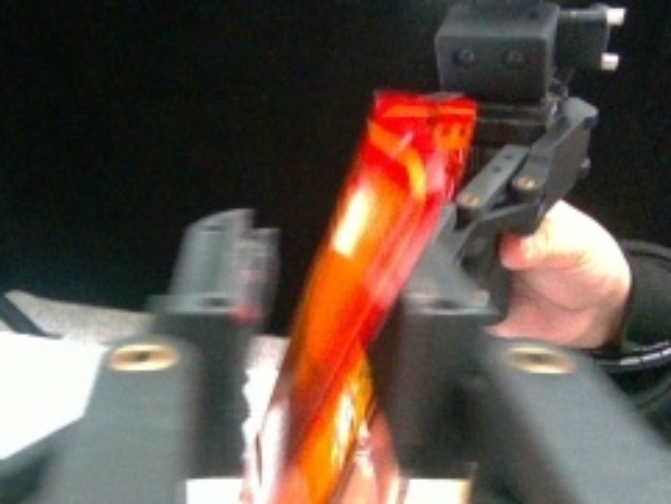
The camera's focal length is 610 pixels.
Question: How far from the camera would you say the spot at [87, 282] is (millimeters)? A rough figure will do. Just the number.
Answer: 1542

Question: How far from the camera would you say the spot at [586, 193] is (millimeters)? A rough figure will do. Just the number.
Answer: 1303

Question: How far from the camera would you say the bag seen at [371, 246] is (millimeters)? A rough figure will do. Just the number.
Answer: 92

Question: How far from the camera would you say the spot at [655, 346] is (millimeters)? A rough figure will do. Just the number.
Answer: 351

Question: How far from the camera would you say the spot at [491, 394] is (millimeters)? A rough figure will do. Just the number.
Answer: 73

